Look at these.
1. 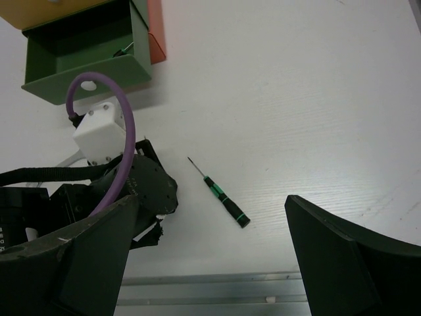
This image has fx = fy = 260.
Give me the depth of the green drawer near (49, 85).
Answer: 0.381 meters
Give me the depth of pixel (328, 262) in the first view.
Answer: 0.095 meters
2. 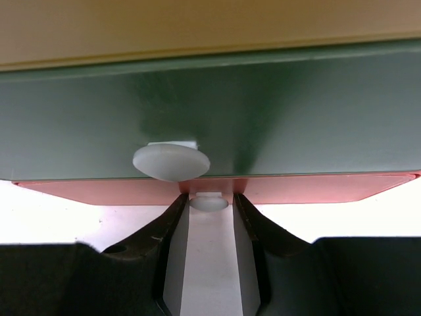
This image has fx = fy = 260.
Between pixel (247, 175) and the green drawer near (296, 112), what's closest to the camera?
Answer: the green drawer near (296, 112)
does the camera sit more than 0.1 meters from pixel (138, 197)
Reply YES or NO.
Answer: YES
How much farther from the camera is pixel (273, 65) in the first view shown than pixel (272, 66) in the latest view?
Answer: 0.396 meters
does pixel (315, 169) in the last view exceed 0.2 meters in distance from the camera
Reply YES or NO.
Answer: NO
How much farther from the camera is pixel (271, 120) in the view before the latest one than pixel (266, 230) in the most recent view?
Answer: 0.329 meters
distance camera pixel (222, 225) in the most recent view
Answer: 0.177 meters
